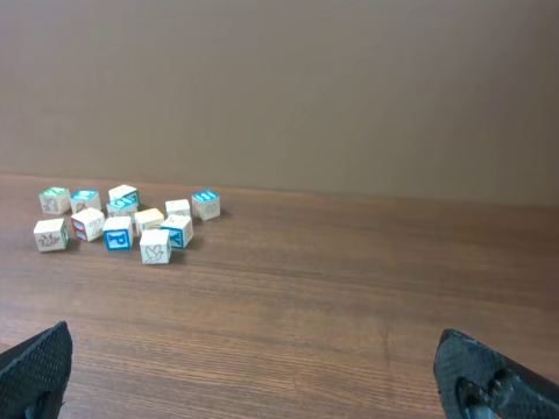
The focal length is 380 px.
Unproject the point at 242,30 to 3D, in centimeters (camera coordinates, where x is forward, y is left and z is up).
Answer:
(52.7, 5.2, 25.2)

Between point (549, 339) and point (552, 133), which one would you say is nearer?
point (549, 339)

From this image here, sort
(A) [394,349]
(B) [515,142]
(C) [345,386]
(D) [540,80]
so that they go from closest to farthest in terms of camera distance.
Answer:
(C) [345,386], (A) [394,349], (D) [540,80], (B) [515,142]

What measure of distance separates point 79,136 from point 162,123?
5.98 inches

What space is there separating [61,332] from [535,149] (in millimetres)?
651

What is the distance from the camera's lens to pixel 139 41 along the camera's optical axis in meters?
0.542

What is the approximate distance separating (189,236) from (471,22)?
1.501ft

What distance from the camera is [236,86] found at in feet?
1.843

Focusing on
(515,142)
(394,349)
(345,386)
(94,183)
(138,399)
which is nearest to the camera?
(138,399)

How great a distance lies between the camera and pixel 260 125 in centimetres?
58.4

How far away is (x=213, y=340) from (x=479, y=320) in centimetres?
25.0

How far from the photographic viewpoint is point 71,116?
0.602 m

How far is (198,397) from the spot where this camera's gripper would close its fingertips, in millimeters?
222

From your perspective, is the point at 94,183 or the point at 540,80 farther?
the point at 94,183

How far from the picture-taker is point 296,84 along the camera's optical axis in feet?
1.817

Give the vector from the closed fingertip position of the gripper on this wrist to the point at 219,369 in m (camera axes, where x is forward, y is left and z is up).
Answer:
(0.210, 0.042, -0.096)

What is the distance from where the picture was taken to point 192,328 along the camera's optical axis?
13.49 inches

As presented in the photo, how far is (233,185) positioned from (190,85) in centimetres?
17.4

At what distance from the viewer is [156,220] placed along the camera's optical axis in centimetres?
46.5

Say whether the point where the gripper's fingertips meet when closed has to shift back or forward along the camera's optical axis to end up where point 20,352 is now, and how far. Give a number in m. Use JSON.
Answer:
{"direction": "back", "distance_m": 0.022}

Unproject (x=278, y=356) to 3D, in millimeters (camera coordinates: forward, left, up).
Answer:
(319, 1, -124)

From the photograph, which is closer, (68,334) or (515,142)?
(68,334)

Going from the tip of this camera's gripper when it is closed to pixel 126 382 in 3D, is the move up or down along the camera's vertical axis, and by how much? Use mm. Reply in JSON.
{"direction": "down", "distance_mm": 101}

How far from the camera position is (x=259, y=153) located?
60.5 cm

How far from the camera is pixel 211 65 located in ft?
1.806

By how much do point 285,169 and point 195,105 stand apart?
6.88 inches

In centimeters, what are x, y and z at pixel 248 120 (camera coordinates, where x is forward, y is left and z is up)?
(58.3, 4.9, 13.8)
